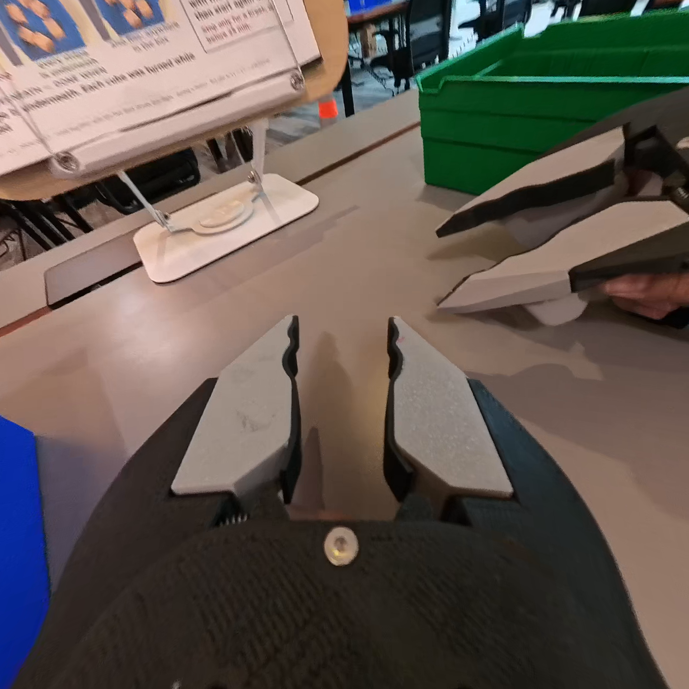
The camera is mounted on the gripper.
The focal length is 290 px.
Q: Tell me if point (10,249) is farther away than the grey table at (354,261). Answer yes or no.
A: yes
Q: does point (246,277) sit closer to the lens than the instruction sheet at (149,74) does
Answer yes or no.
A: no
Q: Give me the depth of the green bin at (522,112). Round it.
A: Looks like 0.24 m.
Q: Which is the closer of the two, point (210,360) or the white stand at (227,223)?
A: Pretty sure it's point (210,360).
